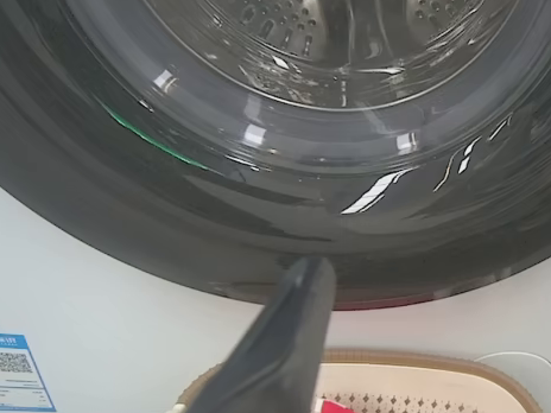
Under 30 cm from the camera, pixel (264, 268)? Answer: no
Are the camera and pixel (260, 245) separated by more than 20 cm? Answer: yes
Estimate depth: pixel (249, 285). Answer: 43.1 cm
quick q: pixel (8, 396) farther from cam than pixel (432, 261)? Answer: yes
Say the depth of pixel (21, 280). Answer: 51.6 cm
